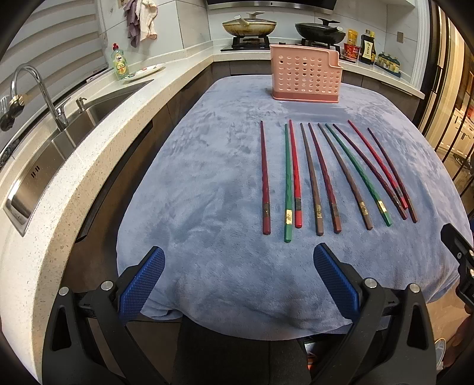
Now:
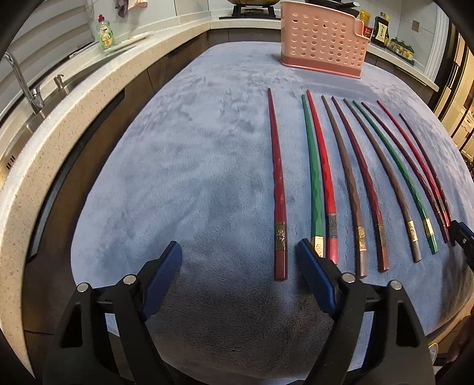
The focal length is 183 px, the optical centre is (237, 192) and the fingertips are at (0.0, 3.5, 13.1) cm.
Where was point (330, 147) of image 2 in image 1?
[301, 159]
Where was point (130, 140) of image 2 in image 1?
[164, 158]
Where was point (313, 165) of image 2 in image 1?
[288, 171]
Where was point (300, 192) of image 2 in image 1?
[278, 187]
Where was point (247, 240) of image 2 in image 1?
[246, 213]
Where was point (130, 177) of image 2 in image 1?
[169, 183]
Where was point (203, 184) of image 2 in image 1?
[220, 184]
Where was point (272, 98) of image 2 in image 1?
[263, 128]
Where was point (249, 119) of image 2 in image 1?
[247, 144]
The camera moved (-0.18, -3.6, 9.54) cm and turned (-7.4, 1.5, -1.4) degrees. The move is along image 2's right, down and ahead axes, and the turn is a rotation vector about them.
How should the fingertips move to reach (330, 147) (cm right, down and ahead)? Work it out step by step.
In image 1: (301, 159)
Lens distortion: too large to triangulate
Estimated depth ≈ 16.6 cm
Right of the camera ≈ 9.5 cm
Down from the camera ≈ -4.6 cm
Offset = (right, down, depth) - fingertips = (9.5, -4.6, 16.6) - (0.0, 3.5, 13.1) = (9.5, -8.1, 3.5) cm
Would the fingertips close on that exact spot? no
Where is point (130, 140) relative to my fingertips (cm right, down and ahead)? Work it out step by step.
In image 1: (164, 158)
Lens distortion: too large to triangulate
Estimated depth ≈ 19.1 cm
Right of the camera ≈ -13.2 cm
Down from the camera ≈ -6.4 cm
Offset = (right, down, depth) - fingertips = (-13.2, -6.4, 19.1) - (0.0, 3.5, 13.1) = (-13.2, -9.9, 6.0) cm
Would the fingertips close on that exact spot? no
